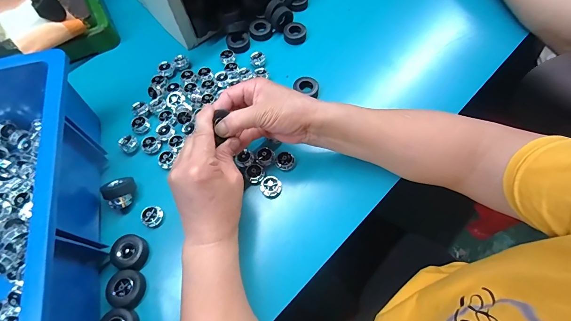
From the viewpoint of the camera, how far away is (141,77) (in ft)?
1.599

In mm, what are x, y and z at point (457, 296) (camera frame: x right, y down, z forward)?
(176, 139, 302)

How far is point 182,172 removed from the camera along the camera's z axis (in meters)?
0.266

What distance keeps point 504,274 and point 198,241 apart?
0.281 m

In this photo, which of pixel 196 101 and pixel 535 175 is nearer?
pixel 535 175

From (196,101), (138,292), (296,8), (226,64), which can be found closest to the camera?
(138,292)

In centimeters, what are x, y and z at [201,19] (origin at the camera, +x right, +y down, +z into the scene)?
(-13.6, -22.9, 47.9)

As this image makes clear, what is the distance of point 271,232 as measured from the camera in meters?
0.384

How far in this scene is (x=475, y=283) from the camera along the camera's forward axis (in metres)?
0.290

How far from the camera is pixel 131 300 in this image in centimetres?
31.5

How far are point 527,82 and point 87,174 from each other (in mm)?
807

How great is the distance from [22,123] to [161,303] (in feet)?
1.013

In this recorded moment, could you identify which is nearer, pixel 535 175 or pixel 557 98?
pixel 535 175

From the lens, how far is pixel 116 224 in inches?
14.26

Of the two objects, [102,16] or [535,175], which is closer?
[535,175]

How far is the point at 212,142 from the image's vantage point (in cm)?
28.8

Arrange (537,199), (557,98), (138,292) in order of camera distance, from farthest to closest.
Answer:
1. (557,98)
2. (138,292)
3. (537,199)

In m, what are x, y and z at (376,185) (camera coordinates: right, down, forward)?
(0.122, 0.034, 0.398)

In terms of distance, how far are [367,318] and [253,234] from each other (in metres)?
0.261

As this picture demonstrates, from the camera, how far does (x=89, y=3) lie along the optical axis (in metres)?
0.489

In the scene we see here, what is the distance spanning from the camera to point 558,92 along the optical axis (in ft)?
1.986

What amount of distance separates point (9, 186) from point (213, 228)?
0.280m

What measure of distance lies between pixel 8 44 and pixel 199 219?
0.411 m
